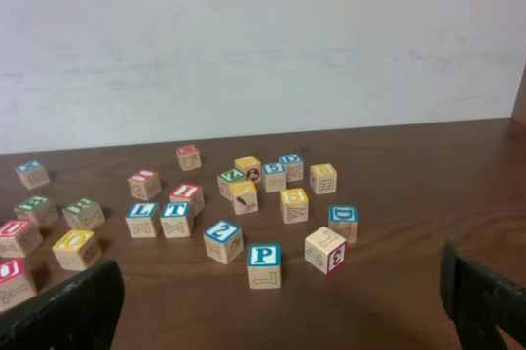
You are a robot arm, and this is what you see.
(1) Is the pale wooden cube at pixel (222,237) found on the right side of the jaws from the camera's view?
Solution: no
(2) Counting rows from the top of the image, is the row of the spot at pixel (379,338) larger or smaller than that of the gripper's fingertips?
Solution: larger
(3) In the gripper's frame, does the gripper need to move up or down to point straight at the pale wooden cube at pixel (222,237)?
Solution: down
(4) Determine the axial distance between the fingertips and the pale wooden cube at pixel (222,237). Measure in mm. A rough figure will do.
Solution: 195
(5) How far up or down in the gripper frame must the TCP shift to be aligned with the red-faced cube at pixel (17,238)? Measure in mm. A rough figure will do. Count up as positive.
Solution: -133
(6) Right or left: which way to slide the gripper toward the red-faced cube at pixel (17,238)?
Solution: left
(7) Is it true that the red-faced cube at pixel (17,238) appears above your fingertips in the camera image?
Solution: yes
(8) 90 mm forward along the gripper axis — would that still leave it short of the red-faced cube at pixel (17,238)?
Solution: yes
